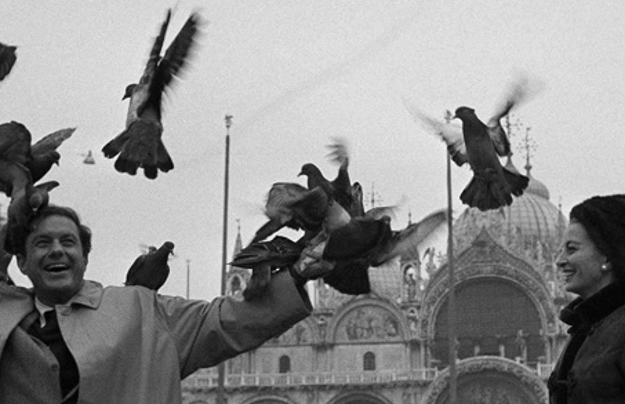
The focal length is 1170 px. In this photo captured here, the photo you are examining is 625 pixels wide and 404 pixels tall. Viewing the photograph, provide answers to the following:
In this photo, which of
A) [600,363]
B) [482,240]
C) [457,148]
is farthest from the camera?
[482,240]

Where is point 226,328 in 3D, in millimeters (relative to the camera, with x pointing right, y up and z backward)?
(-293, -437, -4054)

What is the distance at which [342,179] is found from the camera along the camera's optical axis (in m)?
4.40

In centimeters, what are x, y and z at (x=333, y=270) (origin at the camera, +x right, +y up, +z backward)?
(7, -24, -404)

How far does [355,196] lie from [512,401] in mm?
49256

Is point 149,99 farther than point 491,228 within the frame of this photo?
No

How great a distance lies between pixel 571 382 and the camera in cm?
389

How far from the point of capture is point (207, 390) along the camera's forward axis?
55.9m

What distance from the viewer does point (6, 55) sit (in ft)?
19.1

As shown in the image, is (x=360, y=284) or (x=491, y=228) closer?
(x=360, y=284)

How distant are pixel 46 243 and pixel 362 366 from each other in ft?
177

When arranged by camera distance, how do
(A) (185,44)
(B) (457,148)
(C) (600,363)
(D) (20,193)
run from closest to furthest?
(C) (600,363) → (D) (20,193) → (A) (185,44) → (B) (457,148)

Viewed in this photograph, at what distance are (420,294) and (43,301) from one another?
57291mm

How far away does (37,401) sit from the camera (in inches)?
152

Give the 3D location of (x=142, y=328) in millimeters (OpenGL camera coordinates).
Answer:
(-570, -428, -3981)

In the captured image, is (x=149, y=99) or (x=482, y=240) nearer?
(x=149, y=99)

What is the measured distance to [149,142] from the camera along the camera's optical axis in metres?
5.48

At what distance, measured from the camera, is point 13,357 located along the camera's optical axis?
12.8 feet

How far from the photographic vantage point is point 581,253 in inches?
158

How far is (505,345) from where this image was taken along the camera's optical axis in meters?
55.0

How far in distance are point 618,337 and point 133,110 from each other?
267 centimetres

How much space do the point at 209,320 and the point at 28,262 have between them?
0.65 metres

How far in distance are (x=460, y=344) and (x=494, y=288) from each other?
3.12 meters
